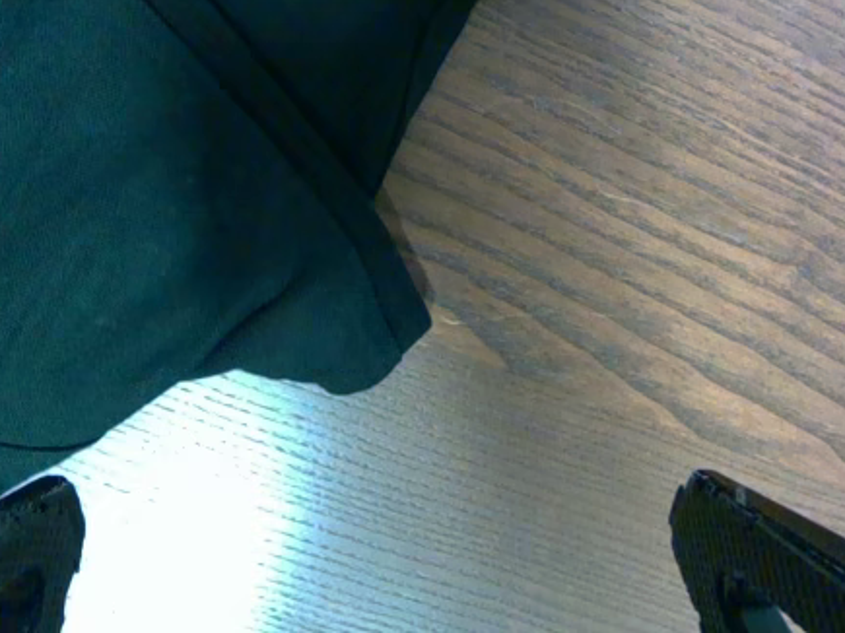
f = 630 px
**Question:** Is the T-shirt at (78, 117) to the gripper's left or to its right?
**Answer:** Left.

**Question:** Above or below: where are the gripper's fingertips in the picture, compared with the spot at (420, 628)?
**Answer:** Above.

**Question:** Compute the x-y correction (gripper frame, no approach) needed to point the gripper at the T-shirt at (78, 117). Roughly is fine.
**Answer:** Left 0.09 m and up 0.04 m.

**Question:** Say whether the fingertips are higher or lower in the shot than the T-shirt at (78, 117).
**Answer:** Lower.

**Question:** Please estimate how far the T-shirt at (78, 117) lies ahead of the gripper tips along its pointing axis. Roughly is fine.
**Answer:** 0.11 m.

